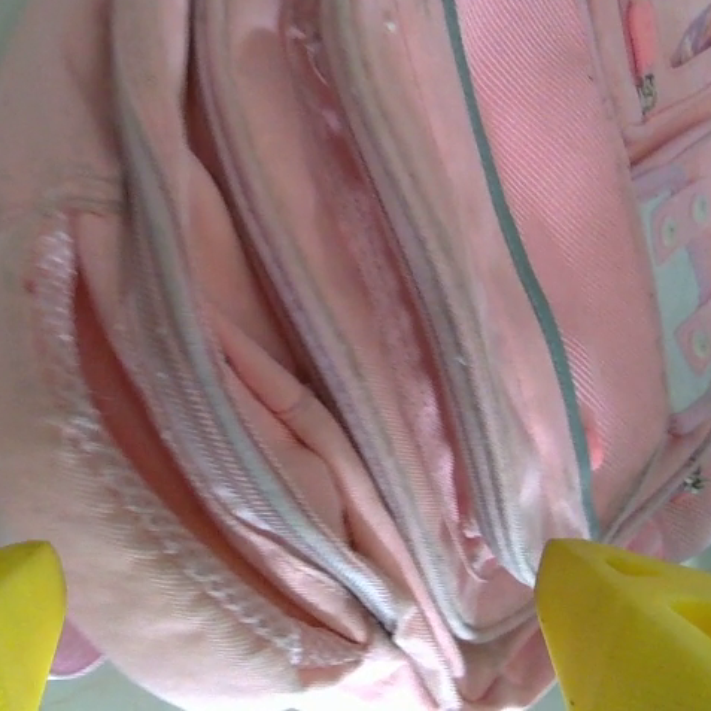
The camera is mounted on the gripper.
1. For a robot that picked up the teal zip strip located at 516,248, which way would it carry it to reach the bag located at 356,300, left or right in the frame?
Left
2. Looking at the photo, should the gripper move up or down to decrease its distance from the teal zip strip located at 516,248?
Up
